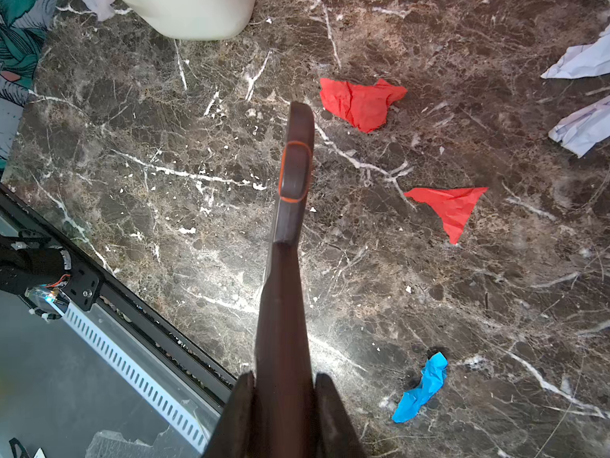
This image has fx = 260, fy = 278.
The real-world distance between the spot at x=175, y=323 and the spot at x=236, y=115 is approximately 0.316 m.
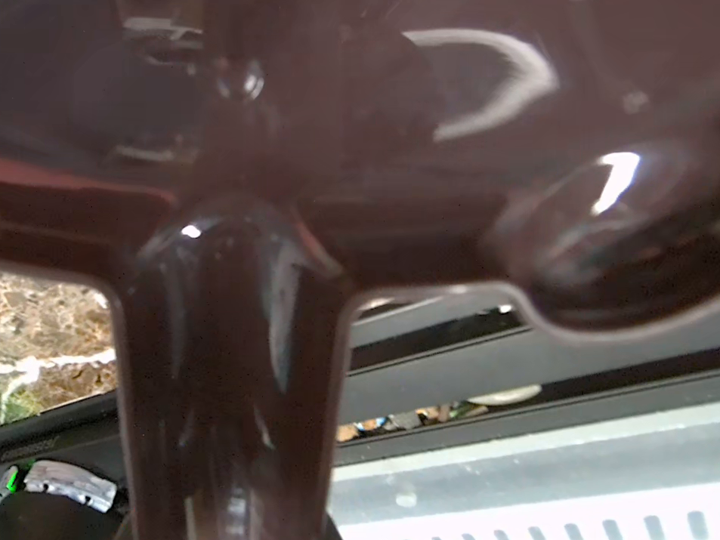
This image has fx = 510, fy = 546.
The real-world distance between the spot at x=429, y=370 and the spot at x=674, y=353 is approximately 0.058 m.
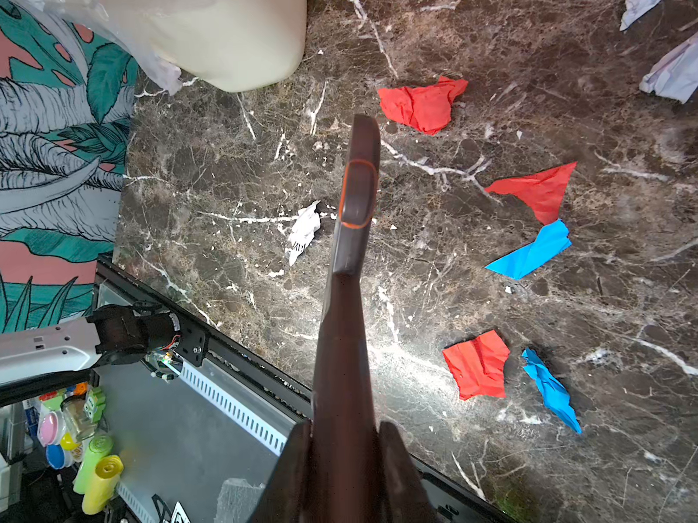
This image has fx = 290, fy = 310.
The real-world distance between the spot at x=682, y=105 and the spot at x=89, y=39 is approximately 0.926 m.
